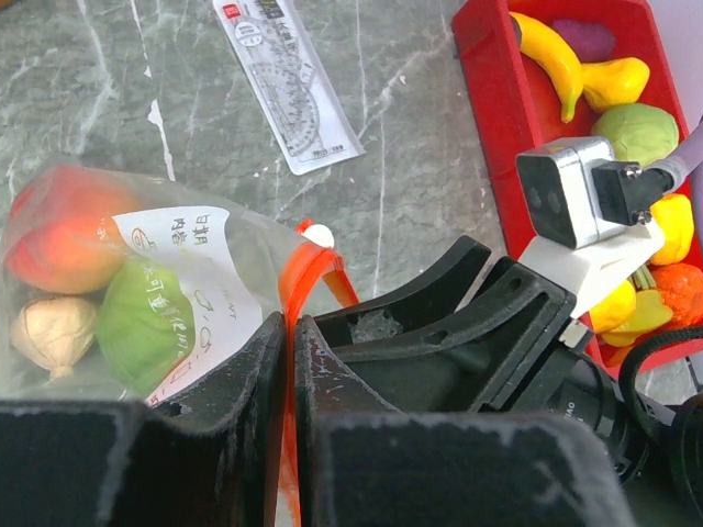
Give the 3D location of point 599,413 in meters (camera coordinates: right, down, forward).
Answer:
(0.099, 0.060, 0.198)

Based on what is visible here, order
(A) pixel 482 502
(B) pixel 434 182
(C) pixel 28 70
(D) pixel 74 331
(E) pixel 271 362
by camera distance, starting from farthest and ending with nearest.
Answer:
(B) pixel 434 182, (C) pixel 28 70, (D) pixel 74 331, (E) pixel 271 362, (A) pixel 482 502

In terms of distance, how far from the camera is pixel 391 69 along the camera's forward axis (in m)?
0.50

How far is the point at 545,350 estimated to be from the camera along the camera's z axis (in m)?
0.18

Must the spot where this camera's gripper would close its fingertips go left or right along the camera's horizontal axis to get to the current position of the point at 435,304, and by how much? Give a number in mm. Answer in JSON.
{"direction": "right", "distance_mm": 58}

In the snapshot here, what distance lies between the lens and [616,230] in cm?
19.4

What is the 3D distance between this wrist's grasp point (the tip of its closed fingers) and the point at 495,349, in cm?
7.8

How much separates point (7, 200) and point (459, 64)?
47.3 cm

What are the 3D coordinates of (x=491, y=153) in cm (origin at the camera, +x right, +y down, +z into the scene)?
(14.9, -11.8, 52.4)

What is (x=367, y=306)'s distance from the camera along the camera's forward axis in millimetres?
228

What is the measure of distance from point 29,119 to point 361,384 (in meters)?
0.34

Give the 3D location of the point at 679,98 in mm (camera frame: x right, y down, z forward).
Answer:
(422, -214, 648)

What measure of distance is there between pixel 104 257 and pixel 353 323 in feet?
0.46

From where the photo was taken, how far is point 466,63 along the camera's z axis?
0.54 meters

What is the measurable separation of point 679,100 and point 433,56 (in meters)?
0.35

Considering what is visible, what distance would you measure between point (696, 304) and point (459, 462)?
26.09 inches

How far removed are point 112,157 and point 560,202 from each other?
0.989 ft

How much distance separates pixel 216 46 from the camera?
15.75 inches

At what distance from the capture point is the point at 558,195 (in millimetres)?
192

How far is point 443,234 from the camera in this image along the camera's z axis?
48.5 centimetres

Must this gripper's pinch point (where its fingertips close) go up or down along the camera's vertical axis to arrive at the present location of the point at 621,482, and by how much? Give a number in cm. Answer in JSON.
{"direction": "down", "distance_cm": 7.1}

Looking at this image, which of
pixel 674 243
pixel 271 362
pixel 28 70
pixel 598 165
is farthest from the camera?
pixel 674 243

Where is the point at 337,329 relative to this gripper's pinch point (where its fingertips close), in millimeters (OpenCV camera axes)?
(13, 13, 74)

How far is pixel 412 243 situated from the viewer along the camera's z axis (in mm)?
462

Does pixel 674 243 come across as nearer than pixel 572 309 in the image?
No

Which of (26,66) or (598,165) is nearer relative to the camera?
(598,165)

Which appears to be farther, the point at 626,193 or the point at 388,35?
the point at 388,35
